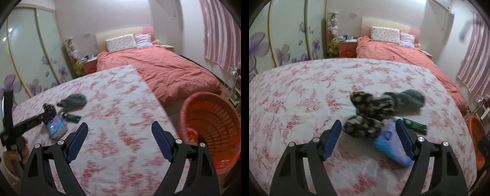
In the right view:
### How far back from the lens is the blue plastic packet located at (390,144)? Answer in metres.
0.115 m.

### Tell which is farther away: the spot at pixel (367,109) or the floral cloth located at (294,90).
The floral cloth located at (294,90).

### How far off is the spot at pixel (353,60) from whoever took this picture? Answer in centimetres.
32.8 cm.

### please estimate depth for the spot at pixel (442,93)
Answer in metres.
0.256 m.

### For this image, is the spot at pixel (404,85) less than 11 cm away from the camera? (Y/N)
N.

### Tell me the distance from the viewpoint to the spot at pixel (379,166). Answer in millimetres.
109 mm.

